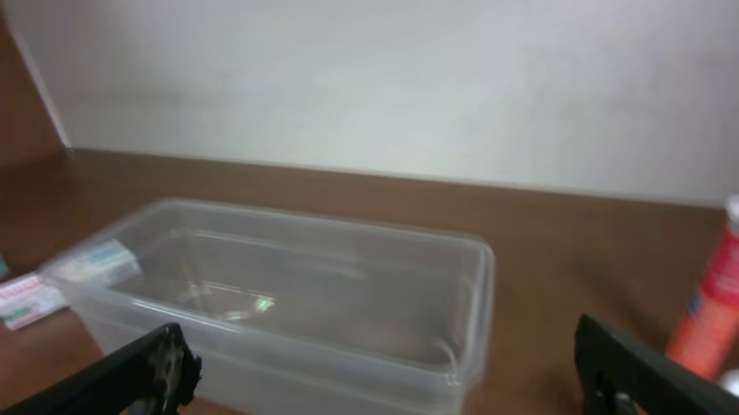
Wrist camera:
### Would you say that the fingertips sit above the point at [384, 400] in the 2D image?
yes

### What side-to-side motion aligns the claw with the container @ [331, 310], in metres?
left: 0.034

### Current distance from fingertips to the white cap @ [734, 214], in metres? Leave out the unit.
0.265

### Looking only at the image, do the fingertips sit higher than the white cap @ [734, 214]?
no

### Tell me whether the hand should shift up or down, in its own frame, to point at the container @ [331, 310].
down

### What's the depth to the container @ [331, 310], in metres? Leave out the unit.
0.361

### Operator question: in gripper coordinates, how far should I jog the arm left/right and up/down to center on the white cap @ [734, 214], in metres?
right: 0.226, then down: 0.029

